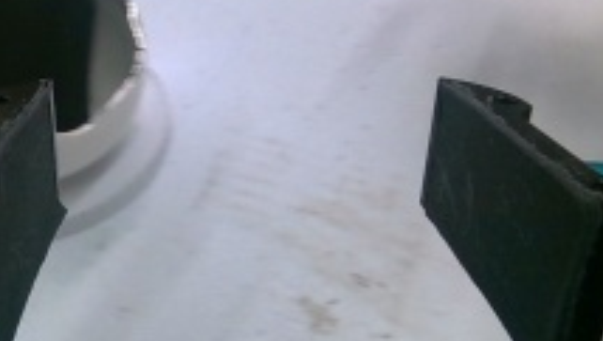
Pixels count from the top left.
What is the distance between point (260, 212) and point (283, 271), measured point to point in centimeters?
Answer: 3.9
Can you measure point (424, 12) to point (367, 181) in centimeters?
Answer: 18.4
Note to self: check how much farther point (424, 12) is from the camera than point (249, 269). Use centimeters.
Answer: 16.5
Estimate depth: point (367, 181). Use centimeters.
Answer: 37.2
